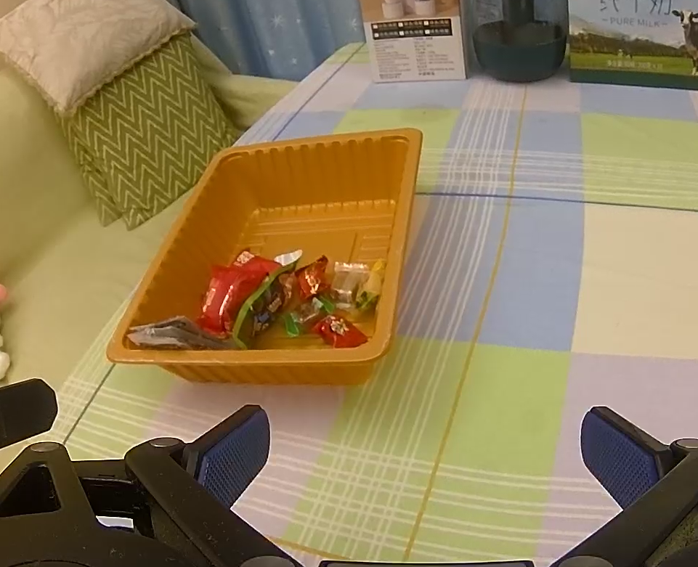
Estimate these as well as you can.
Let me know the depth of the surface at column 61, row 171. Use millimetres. 1228
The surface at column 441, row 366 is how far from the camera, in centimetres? 37.4
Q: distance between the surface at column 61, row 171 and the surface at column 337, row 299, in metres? 1.120
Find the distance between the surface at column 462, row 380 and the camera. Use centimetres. 36.2
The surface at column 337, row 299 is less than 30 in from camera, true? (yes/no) yes
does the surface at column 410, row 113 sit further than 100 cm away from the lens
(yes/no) no
